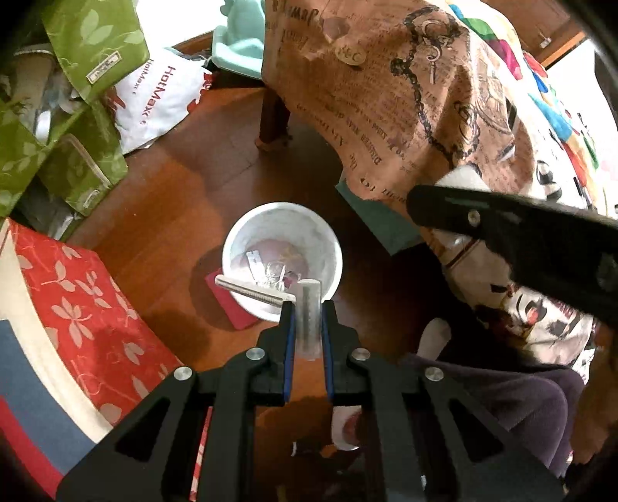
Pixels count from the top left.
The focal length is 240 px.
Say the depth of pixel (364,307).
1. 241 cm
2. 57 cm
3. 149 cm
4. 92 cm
2
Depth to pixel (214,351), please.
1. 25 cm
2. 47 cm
2
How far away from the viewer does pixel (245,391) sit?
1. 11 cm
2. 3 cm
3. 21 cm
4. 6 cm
4
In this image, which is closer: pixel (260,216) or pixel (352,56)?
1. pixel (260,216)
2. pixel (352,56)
2
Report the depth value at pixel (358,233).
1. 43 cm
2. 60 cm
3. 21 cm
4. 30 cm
2
